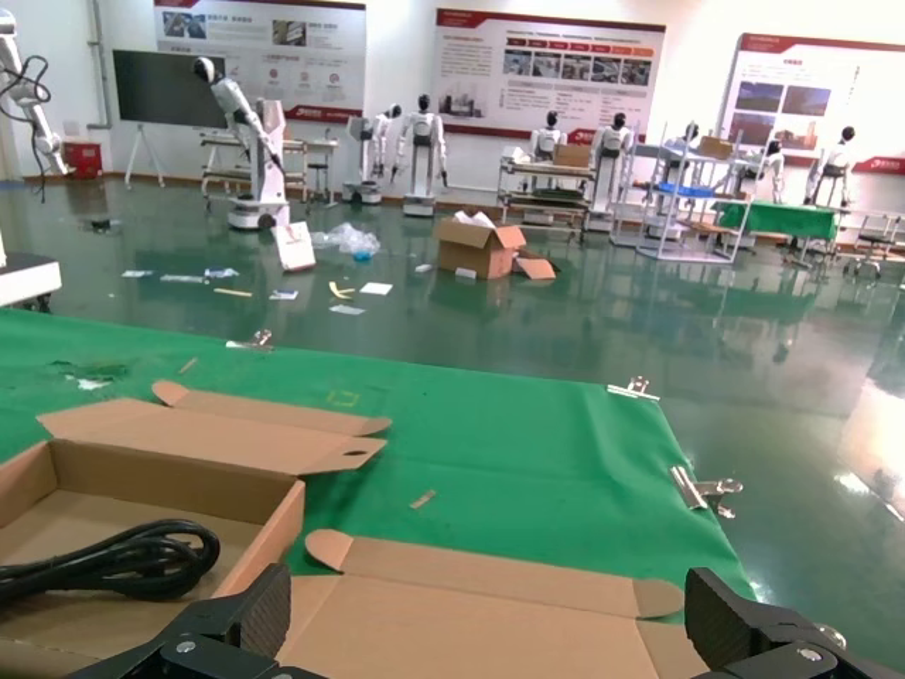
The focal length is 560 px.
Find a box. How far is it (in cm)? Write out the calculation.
Location: (478, 248)
Opposite edges: (440, 244), (514, 254)
Size in pixels = sqrt((514 - 440)**2 + (254 - 244)**2) = 75 px
True size ~ 64.0 cm
Depth = focal length * true size / size in pixels = 560 * 64.0 / 75 = 477.9 cm
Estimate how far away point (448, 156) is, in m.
7.076
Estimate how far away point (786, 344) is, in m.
3.718
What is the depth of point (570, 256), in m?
5.627
